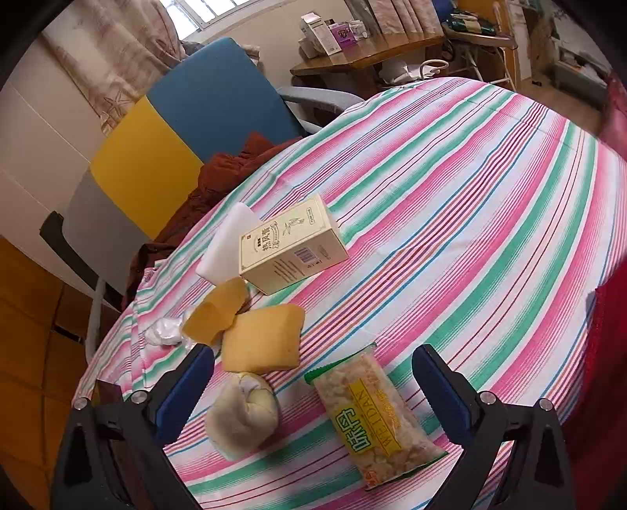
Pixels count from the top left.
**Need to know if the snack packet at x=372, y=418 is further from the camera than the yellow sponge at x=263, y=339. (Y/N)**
N

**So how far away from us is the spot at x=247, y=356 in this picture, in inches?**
Roughly 7.5 in

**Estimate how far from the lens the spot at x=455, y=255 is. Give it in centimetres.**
Roughly 18.1 cm

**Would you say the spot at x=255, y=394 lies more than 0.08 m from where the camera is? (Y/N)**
Y

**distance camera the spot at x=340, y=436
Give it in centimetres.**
Roughly 14.2 cm

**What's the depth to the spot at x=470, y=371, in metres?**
Roughly 0.135 m

